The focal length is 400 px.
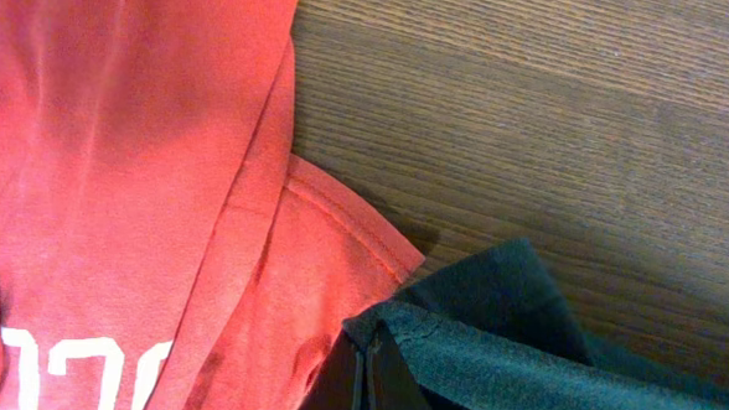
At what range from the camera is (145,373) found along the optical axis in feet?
0.53

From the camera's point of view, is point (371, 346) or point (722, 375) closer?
point (371, 346)

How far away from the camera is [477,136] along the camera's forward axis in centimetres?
17.9

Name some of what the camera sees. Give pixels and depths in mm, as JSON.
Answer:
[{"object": "red shirt", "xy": [119, 164], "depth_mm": 159}]

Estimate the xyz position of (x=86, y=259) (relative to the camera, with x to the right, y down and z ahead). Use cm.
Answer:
(-11.0, 2.2, 15.9)

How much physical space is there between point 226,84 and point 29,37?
0.08 m

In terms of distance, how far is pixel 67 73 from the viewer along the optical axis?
0.533 feet

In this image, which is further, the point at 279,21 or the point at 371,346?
the point at 279,21

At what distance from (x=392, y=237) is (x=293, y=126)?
6.4 centimetres

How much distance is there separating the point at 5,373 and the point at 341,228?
14.5 cm

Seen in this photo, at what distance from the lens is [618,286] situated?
0.585ft

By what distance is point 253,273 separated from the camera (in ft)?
0.57

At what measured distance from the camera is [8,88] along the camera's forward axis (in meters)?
0.17

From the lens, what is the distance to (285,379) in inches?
6.86

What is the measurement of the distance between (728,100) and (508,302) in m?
0.14

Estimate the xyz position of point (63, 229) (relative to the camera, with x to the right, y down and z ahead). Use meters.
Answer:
(-0.119, 0.010, 0.160)

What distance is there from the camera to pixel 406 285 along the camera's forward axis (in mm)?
175

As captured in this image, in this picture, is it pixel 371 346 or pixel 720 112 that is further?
pixel 720 112
